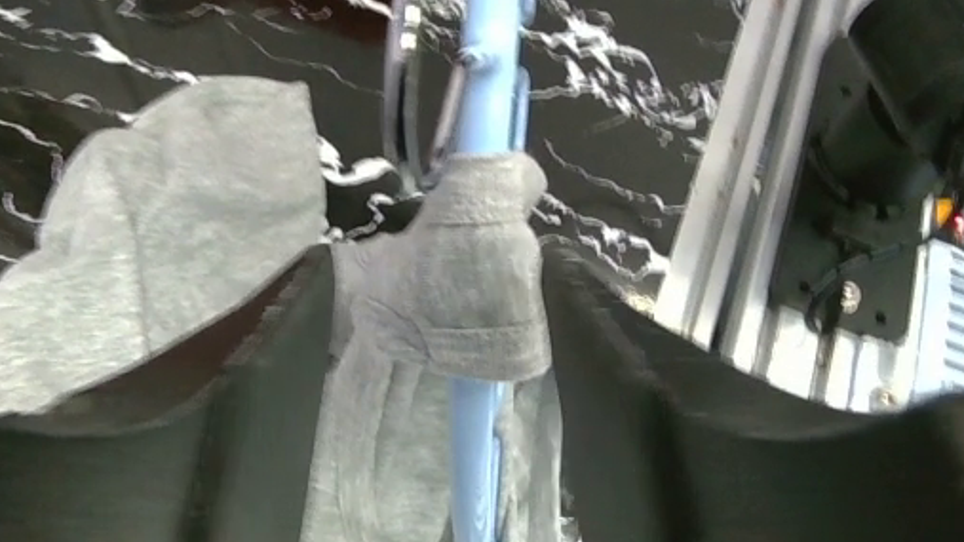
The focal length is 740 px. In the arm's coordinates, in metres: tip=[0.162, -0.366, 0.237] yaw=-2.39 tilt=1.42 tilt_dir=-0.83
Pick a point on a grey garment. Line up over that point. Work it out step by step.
Grey garment: pixel (179, 210)
Where the gripper would land: (443, 300)
Error right in the image: about -0.128 m
Error up in the image: about 0.118 m
Image right, in the arm's axes = (cos(yaw), sin(yaw)) = (cos(-2.39), sin(-2.39)) = (-0.731, -0.683)
Image up, in the arm's axes = (-sin(yaw), cos(yaw)) = (0.683, -0.731)
Move = error right * image right + error up * image up = -0.128 * (-0.731, -0.683) + 0.118 * (0.683, -0.731) = (0.174, 0.001) m
Goal = tip + move = (0.162, -0.366) + (0.174, 0.001) = (0.336, -0.365) m
Distance to move = sqrt(0.174^2 + 0.001^2) = 0.174 m
Lined up before moving (within 0.02 m)? 0.174 >= 0.02, so no
